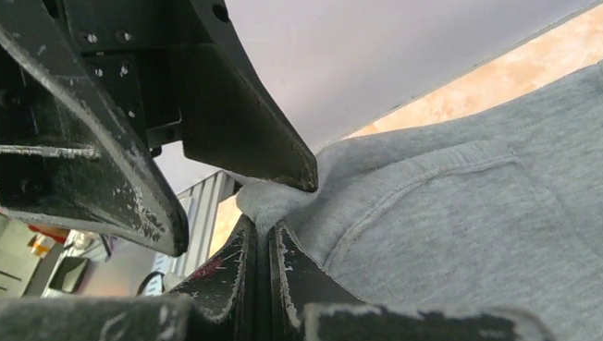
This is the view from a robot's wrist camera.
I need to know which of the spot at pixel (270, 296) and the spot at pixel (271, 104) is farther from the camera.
The spot at pixel (271, 104) lies farther out.
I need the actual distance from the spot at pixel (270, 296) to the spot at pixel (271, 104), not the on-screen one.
~0.080m
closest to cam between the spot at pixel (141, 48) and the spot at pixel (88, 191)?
The closer one is the spot at pixel (88, 191).
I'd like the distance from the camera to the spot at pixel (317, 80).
Looks like 0.492m.
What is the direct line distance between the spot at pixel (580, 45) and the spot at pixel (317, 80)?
Roughly 0.260m.
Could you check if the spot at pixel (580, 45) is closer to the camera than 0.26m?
no
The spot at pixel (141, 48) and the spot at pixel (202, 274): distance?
Around 0.110m.
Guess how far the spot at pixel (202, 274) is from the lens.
0.087m from the camera.
